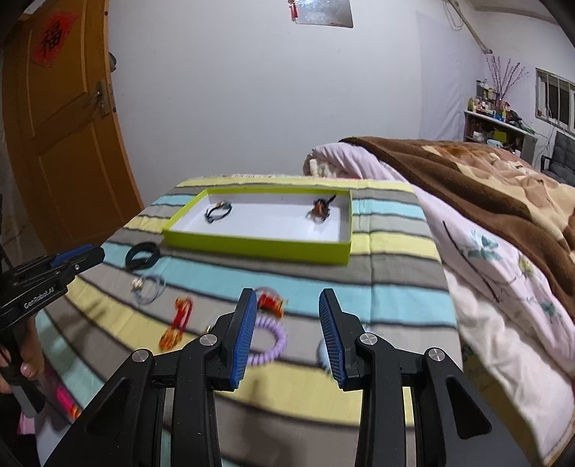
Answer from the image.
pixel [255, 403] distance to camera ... 149 mm
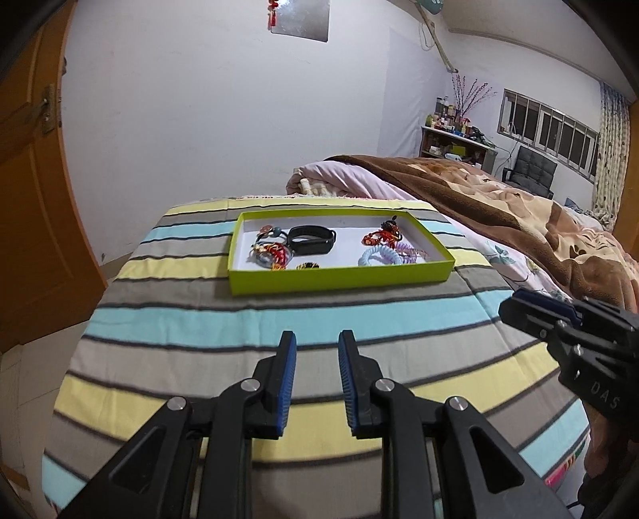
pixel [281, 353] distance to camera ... 98 mm
